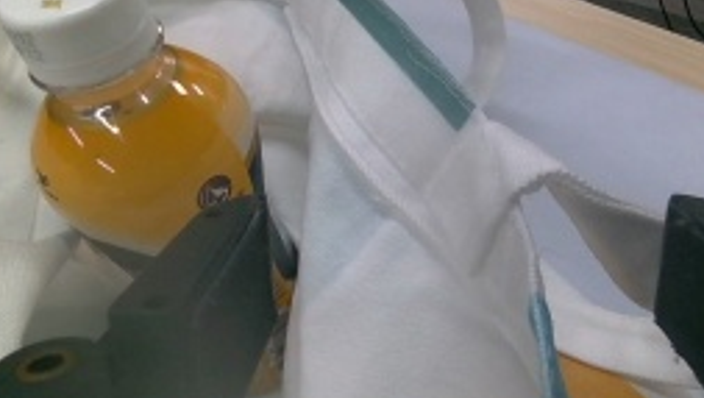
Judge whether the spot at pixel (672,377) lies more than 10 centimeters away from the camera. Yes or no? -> Yes
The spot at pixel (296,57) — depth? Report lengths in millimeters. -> Approximately 259 millimeters
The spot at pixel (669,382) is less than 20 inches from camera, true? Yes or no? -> Yes
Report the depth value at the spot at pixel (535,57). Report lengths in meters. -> Approximately 0.355 meters
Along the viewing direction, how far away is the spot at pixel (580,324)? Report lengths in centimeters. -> Approximately 22.8 centimeters
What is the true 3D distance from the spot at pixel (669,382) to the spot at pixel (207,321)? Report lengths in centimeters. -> Approximately 19.3 centimeters
